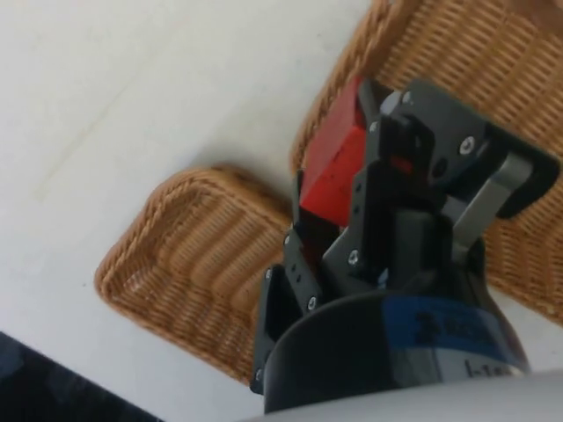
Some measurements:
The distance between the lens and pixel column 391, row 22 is 30 cm.
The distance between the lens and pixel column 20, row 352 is 192 cm.
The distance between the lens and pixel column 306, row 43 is 38 cm.
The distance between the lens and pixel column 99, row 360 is 67 cm.
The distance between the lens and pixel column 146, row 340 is 63 cm.
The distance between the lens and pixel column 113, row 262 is 46 cm.
